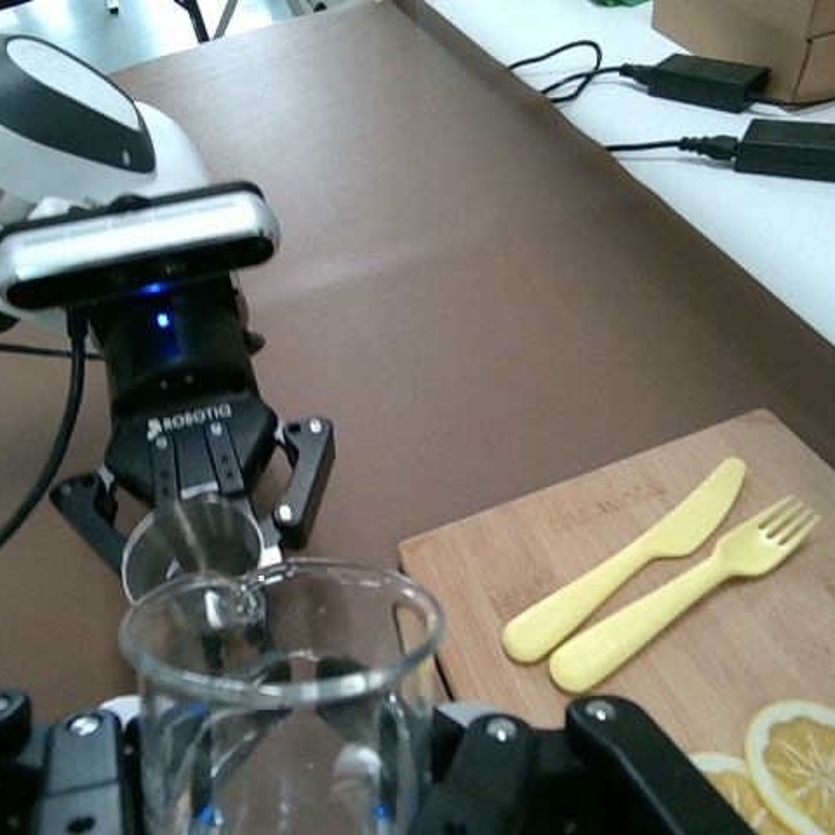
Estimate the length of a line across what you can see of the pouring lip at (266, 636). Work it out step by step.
Physical size ~ 6.0 cm
Edge pixels: (124, 654), (442, 614)
Apparent size = sqrt((442 - 124)**2 + (654 - 614)**2) = 321 px
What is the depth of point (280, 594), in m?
0.153
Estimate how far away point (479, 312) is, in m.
0.536
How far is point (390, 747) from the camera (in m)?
0.103
